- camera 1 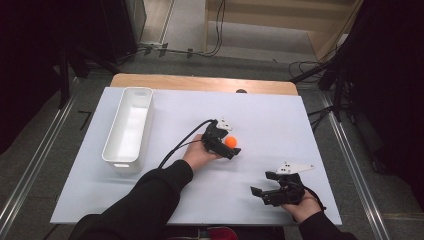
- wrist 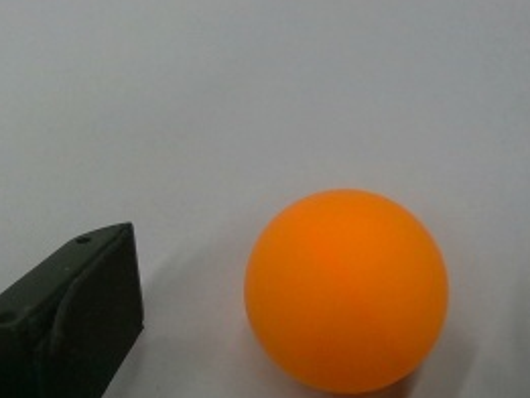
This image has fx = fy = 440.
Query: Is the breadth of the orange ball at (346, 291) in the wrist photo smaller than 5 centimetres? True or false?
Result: True.
